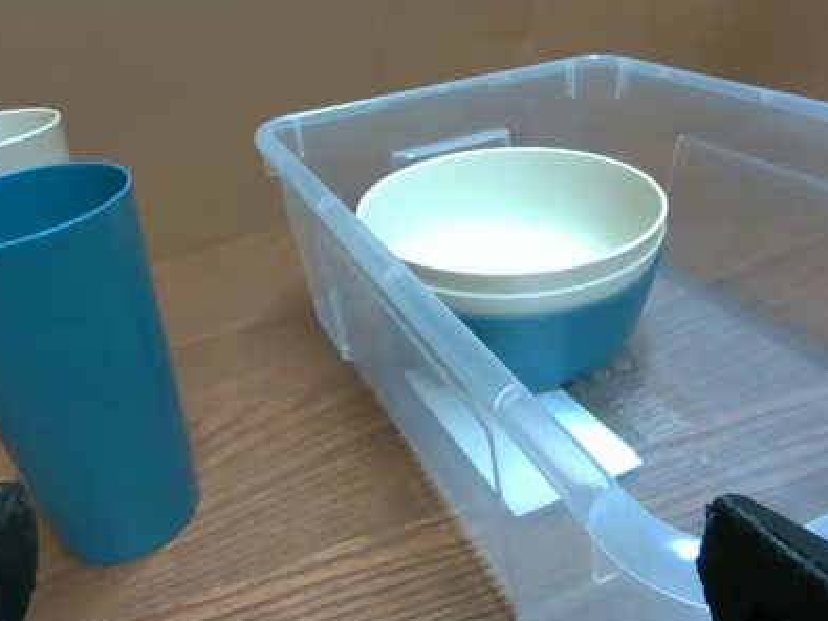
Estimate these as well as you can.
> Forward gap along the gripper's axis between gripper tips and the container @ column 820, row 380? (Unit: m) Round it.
Estimated 0.23 metres.
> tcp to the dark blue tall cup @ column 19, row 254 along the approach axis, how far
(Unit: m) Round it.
Around 0.14 metres to go.
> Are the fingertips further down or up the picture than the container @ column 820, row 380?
In the picture, the fingertips appear further down.
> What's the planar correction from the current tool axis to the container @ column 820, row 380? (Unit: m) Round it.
The sideways and vertical offset from the gripper's axis to the container @ column 820, row 380 is 0.24 metres right and 0.14 metres down.
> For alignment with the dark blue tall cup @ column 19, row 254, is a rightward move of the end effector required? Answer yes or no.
No
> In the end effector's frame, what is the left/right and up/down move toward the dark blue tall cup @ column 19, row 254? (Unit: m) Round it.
The gripper should go 0.12 metres left and 0.02 metres down.
